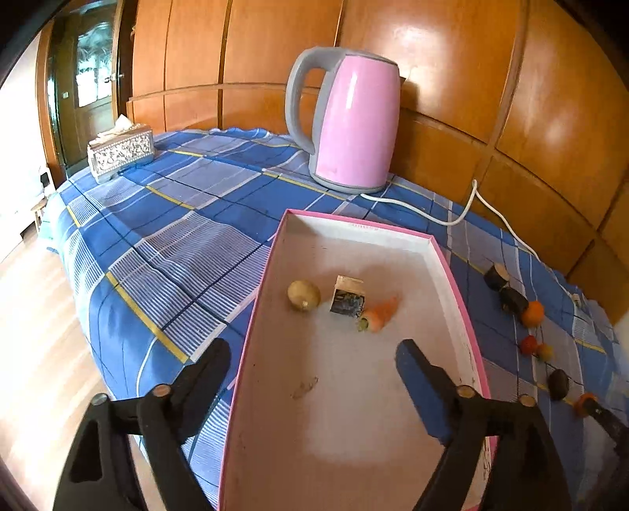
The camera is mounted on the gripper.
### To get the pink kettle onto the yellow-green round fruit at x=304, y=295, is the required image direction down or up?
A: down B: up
A

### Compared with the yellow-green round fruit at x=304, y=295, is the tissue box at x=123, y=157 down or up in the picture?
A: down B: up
B

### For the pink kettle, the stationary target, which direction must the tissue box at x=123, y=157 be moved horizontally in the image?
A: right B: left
A

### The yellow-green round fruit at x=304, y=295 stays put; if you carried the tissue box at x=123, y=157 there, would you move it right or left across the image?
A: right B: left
A

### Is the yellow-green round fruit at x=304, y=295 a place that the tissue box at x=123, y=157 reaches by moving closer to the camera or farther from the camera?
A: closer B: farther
A

